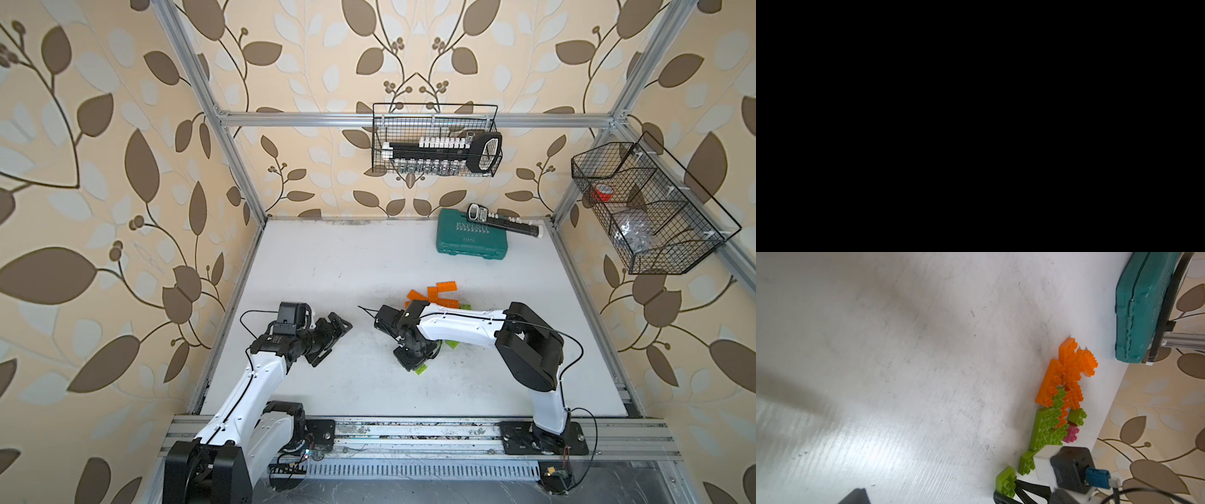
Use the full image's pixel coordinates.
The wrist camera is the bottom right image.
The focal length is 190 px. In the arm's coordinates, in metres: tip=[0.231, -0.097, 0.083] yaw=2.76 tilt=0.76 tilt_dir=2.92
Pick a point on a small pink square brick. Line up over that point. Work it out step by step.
Small pink square brick: pixel (1071, 434)
Going straight down, the gripper lands at: (895, 436)
Error right in the picture ≈ 0.336 m
Error up in the picture ≈ -0.132 m
Picture right, in the arm's axes = (cos(yaw), sin(yaw)) = (cos(2.76), sin(2.76)) = (-0.928, 0.372)
Picture up, in the arm's axes = (-sin(yaw), cos(yaw)) = (-0.372, -0.928)
Move = error right × picture right + error up × picture up = 0.336 × (-0.928, 0.372) + (-0.132) × (-0.372, -0.928) = (-0.263, 0.247) m
Target = tip + move = (0.231, -0.097) + (-0.263, 0.247) = (-0.032, 0.150) m
Distance to move = √((-0.263)² + 0.247²) = 0.361 m
Lined up before moving (within 0.02 m)? 0.361 ≥ 0.02, so no
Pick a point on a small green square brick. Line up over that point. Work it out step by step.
Small green square brick: pixel (1076, 416)
Going straight down, the gripper lands at: (895, 436)
Error right in the picture ≈ 0.359 m
Error up in the picture ≈ -0.103 m, ignoring height (the point only appears above the landing spot because of the viewpoint)
Picture right, in the arm's axes = (cos(yaw), sin(yaw)) = (cos(2.76), sin(2.76)) = (-0.928, 0.372)
Picture up, in the arm's axes = (-sin(yaw), cos(yaw)) = (-0.372, -0.928)
Move = error right × picture right + error up × picture up = 0.359 × (-0.928, 0.372) + (-0.103) × (-0.372, -0.928) = (-0.295, 0.229) m
Target = tip + move = (0.231, -0.097) + (-0.295, 0.229) = (-0.064, 0.132) m
Distance to move = √((-0.295)² + 0.229²) = 0.373 m
Lined up before moving (within 0.02 m)? 0.373 ≥ 0.02, so no
